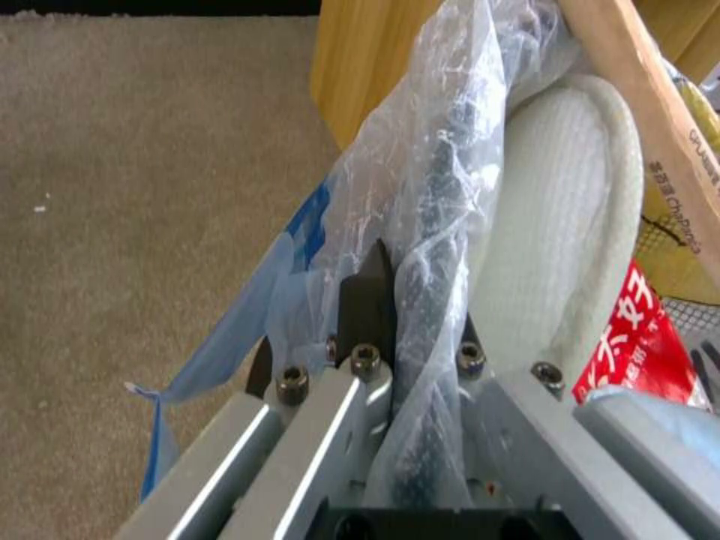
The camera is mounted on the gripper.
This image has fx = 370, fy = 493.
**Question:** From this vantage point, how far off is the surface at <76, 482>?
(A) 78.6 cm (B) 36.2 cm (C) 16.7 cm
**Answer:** B

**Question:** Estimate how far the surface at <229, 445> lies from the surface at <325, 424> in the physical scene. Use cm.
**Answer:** 2.1 cm

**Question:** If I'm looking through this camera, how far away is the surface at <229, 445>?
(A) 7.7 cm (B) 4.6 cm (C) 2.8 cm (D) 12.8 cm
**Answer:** A

